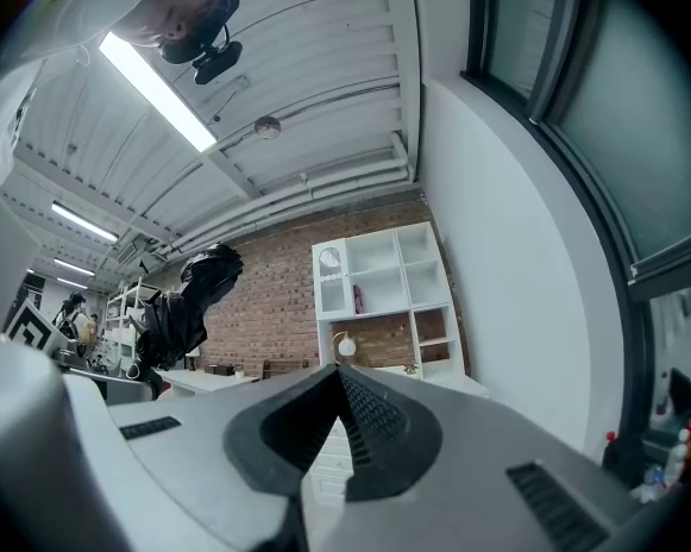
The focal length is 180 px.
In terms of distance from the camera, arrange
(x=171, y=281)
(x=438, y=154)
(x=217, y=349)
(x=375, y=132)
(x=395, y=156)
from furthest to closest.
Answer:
1. (x=171, y=281)
2. (x=217, y=349)
3. (x=395, y=156)
4. (x=375, y=132)
5. (x=438, y=154)

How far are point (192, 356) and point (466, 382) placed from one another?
3.053 metres

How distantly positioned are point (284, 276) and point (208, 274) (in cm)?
178.1

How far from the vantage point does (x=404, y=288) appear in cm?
130.4

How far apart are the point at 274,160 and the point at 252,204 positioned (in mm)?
551

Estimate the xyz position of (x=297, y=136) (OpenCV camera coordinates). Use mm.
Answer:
(-467, -1405, 1515)

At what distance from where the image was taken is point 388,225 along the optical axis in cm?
182.8

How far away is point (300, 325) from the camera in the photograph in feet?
5.733

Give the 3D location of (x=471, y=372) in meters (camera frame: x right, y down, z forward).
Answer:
(1.067, 0.811, 1.238)

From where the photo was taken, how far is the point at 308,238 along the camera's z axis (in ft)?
6.634

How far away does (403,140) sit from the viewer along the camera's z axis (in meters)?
1.558

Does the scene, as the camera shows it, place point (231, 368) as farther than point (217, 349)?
No

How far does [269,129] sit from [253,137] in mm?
624

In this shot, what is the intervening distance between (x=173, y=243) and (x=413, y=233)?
3.332 m

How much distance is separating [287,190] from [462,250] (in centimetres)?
169.3

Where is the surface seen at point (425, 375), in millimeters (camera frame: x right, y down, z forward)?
(590, 729, 1171)

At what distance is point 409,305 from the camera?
124.5 centimetres

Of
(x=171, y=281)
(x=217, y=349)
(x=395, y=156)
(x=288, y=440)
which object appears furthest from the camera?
(x=171, y=281)

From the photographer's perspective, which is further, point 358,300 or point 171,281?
point 171,281

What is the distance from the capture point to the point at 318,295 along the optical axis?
56.20 inches

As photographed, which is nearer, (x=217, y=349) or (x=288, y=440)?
(x=288, y=440)

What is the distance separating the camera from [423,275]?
1.508 meters

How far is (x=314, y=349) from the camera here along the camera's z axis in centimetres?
164.2
